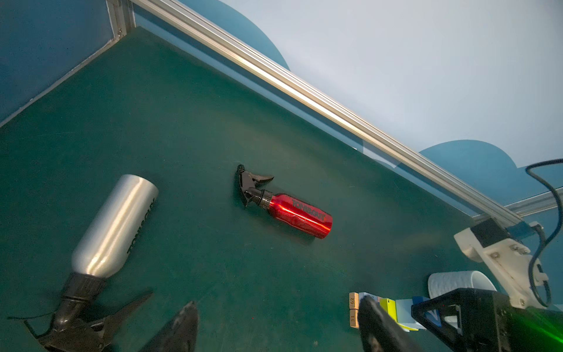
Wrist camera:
Input: Gripper needs to go left or right to reach the silver cylinder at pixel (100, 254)? Answer in a sentence.
Output: To line up with the silver cylinder, the gripper must shift left.
Input: What's the forward offset of the silver cylinder from the fingertips along the tool axis in cm? Answer in a sentence.
Output: Measured along the approach axis, the fingertips are short of the silver cylinder by 9.9 centimetres.
